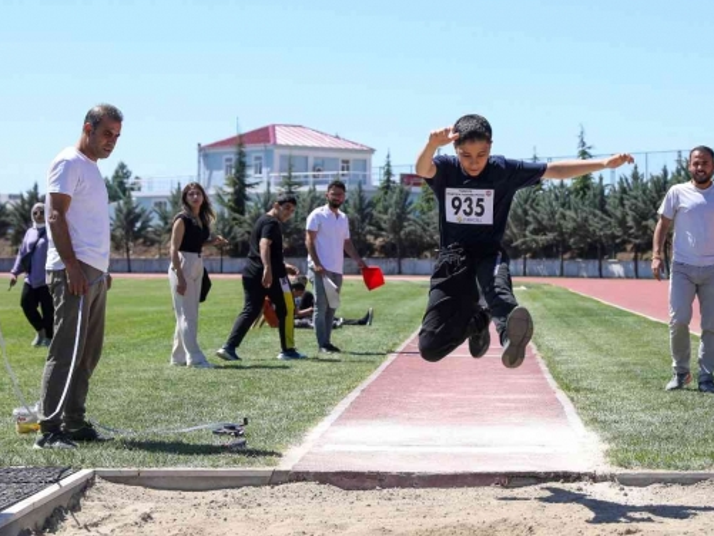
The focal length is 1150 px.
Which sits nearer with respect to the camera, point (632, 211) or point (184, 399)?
point (184, 399)

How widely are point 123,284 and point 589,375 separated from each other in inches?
1701

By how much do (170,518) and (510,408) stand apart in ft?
14.4

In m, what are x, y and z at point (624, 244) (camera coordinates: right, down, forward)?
(17.61, -1.54, 74.92)

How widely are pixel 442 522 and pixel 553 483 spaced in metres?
1.18

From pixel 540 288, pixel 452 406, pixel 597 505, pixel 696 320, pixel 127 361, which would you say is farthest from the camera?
pixel 540 288

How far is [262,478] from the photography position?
21.3 feet

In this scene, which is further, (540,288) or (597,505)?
(540,288)

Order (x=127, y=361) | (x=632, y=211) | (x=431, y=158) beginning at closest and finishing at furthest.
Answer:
(x=431, y=158), (x=127, y=361), (x=632, y=211)

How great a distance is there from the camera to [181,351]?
44.4 ft

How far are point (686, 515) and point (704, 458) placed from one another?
1330 millimetres

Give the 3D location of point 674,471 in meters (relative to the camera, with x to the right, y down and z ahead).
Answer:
(1.79, 1.15, 6.44)

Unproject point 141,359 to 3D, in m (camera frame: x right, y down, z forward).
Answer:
(-2.68, 1.15, 14.40)

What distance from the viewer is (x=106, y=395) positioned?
10422mm

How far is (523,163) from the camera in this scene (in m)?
7.36

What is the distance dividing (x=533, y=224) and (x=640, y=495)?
72.6 metres

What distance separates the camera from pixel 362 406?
9570mm

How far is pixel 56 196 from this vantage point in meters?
7.41

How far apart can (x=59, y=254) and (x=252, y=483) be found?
2.13 metres

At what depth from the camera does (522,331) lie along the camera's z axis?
6840mm

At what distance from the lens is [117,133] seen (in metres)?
7.77

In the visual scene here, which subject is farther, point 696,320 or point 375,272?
point 696,320

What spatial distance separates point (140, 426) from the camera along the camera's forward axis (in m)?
8.43
